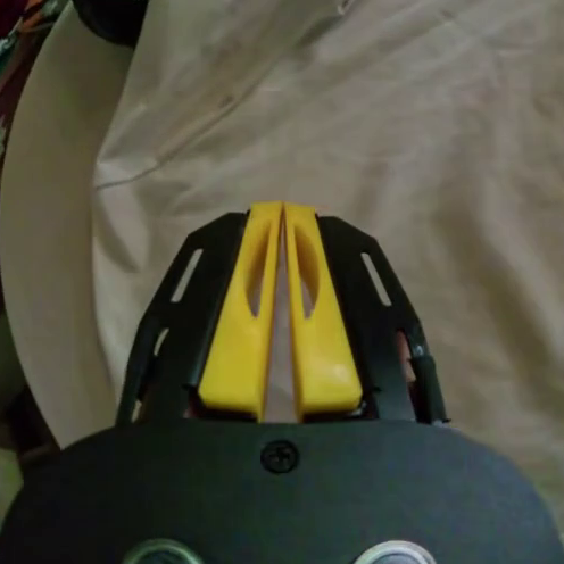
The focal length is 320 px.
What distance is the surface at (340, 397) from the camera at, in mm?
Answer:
Looks like 68 mm.
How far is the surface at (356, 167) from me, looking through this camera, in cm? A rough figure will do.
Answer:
Depth: 18 cm.
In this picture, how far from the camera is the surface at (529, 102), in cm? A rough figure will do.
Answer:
It's roughly 15 cm from the lens.
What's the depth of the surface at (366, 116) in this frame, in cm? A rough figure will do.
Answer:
Maybe 18 cm.
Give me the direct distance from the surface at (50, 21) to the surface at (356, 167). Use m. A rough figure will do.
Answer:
approx 0.61 m
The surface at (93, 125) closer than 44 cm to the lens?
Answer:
Yes.
